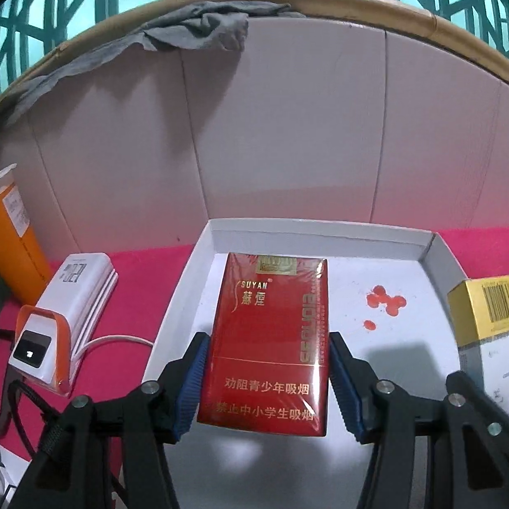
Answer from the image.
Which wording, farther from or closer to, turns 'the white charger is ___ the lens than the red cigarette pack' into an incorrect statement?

closer to

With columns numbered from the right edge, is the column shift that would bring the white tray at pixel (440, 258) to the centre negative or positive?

positive

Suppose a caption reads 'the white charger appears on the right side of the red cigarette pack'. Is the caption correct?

no

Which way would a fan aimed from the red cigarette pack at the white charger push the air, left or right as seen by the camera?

left

